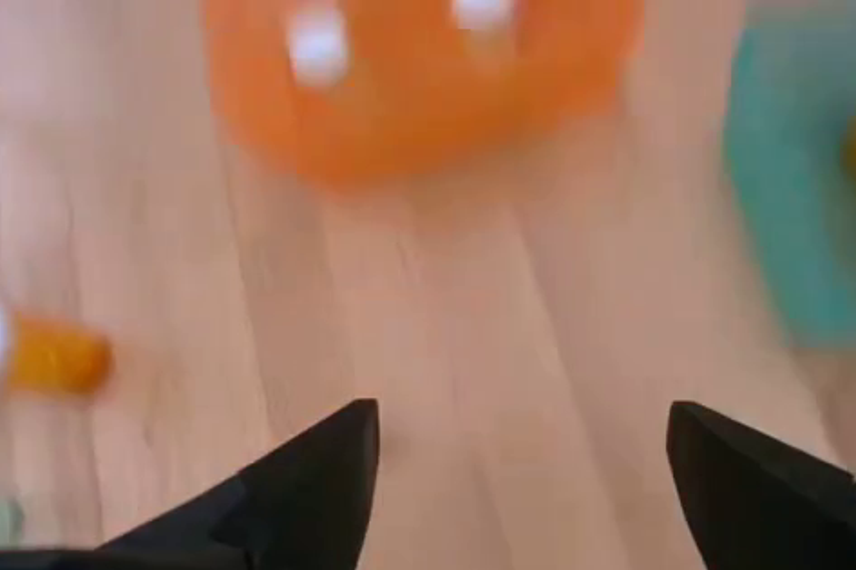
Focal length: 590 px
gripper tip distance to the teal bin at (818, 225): 21.9 centimetres
